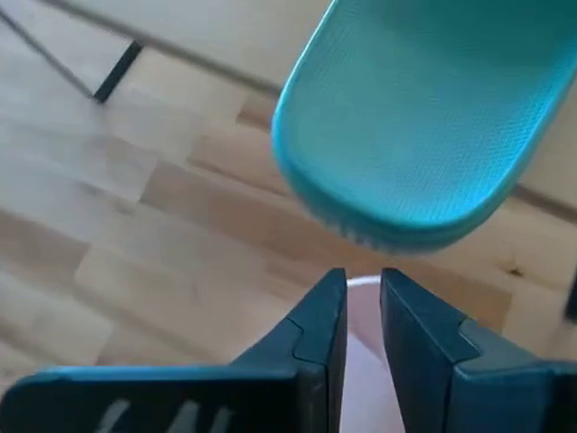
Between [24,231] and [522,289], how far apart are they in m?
0.39

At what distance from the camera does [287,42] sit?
166 millimetres

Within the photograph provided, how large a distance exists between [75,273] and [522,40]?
1.067 ft

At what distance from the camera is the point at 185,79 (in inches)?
13.99

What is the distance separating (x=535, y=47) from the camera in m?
0.12

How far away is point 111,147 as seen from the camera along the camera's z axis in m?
0.35

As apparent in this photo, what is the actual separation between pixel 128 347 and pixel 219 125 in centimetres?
18.4

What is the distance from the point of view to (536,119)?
110 millimetres

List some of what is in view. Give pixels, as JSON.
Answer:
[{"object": "pink slide", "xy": [362, 285]}]

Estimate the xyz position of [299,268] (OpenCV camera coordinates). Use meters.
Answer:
(0.009, 0.038, 0.288)

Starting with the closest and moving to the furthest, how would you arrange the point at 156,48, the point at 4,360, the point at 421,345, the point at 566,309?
the point at 421,345
the point at 156,48
the point at 566,309
the point at 4,360

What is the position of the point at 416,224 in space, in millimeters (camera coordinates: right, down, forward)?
(37, 2, 109)

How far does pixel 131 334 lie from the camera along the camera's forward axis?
0.29 meters

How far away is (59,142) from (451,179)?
1.145 feet

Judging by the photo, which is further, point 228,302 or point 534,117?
point 228,302

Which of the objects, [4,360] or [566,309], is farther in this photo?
[4,360]

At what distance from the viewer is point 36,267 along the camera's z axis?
1.057 ft

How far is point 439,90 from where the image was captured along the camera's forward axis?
0.394 feet
